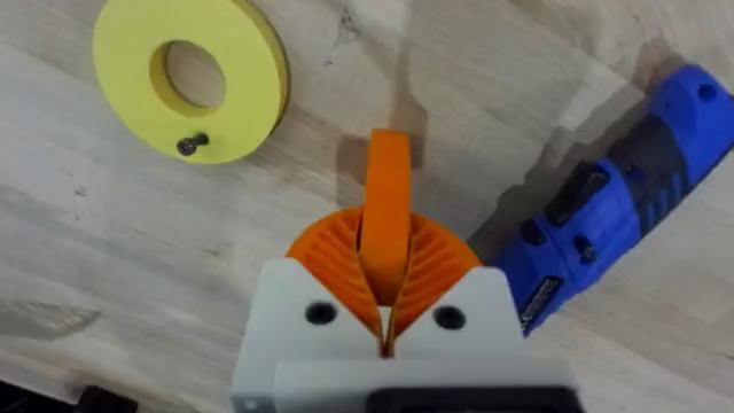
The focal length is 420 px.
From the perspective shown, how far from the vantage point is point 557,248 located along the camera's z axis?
0.692ft

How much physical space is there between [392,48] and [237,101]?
7.9 cm

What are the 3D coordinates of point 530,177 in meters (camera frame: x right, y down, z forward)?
(0.088, -0.013, 0.233)

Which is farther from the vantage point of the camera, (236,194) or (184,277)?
(184,277)

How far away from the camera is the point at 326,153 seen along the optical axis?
0.762ft

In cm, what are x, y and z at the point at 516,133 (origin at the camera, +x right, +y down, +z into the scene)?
(7.6, -3.5, 22.1)

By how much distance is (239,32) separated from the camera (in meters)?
0.19

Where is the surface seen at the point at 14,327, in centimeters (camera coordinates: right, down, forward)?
(-27.8, 9.9, 32.6)

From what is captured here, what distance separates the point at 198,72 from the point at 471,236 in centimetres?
17.7

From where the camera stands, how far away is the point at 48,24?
205 mm

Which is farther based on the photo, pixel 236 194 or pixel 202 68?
pixel 236 194

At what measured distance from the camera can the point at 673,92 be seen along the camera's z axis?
18.0cm

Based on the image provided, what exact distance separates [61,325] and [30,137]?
0.16 meters

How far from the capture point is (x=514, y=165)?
9.06 inches

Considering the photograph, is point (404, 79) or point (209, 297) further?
point (209, 297)

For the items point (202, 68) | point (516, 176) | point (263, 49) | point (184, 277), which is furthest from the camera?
point (184, 277)

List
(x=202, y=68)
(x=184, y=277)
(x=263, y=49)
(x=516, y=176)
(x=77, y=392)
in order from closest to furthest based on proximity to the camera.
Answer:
(x=263, y=49) → (x=202, y=68) → (x=516, y=176) → (x=184, y=277) → (x=77, y=392)

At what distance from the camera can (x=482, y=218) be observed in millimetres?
248

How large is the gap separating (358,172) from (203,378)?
0.23 m

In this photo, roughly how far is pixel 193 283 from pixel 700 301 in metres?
0.34

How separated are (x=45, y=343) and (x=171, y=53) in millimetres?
277

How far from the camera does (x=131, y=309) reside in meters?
0.31

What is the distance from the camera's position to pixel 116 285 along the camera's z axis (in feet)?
0.97
